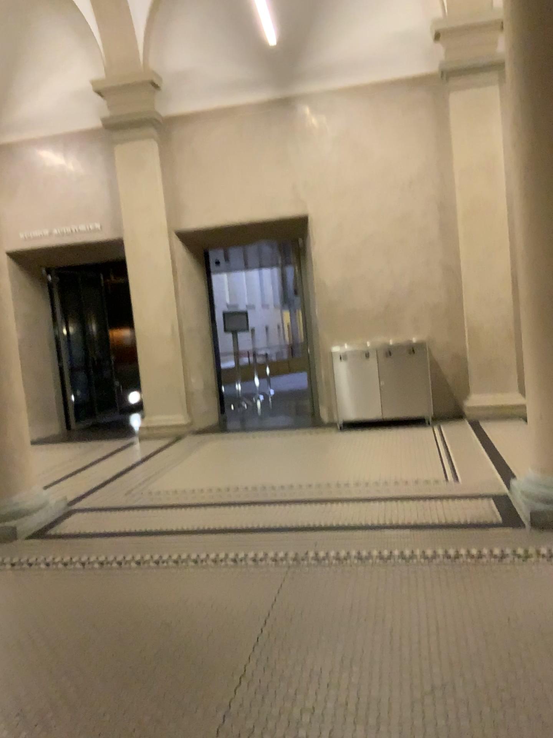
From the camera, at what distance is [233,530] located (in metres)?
4.32

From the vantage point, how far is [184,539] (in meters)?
4.22

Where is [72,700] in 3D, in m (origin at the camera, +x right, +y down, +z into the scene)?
(-0.81, 1.35, 2.46)

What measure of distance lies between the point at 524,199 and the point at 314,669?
300cm

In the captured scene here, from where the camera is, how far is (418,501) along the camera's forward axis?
4543 mm

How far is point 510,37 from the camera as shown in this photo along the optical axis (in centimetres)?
391

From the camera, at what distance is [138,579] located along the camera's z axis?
11.8 ft

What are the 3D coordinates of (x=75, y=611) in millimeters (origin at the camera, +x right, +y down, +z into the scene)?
(-1056, 1318, 3248)

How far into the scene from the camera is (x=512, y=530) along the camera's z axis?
384 centimetres

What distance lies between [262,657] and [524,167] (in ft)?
10.5

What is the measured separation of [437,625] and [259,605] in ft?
2.92

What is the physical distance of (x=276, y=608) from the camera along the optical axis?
3086 mm

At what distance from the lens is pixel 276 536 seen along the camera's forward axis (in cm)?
412

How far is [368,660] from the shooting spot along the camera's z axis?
2.55 meters

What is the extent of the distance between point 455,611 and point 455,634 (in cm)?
21

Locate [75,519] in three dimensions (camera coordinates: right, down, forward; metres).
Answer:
(-1.54, 1.21, 4.73)
